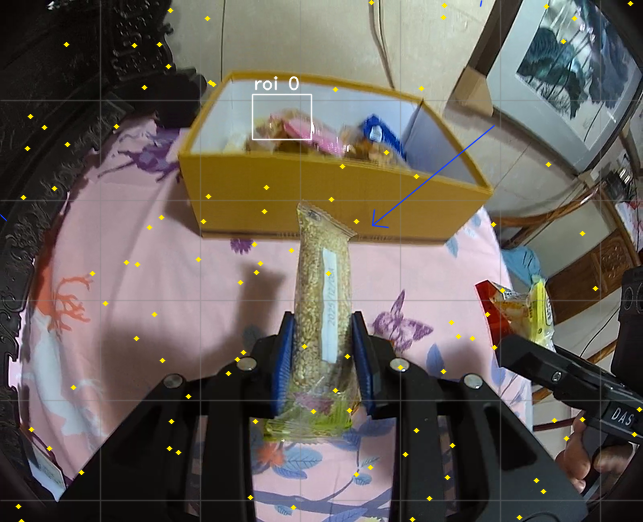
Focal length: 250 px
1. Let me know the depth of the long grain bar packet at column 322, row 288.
~11.7 cm
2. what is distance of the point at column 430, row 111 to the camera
~31.9 cm
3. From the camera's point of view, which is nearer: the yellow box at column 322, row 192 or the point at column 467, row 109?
the yellow box at column 322, row 192
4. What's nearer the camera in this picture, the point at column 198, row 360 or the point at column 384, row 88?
the point at column 198, row 360
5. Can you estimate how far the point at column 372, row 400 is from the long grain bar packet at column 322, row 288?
~6.1 cm
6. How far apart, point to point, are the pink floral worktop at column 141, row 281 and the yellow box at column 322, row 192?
~21.8 cm
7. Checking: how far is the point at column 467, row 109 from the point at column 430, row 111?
~21.1 cm
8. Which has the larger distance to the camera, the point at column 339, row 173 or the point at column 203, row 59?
the point at column 203, row 59
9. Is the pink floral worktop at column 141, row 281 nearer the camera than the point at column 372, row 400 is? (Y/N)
N
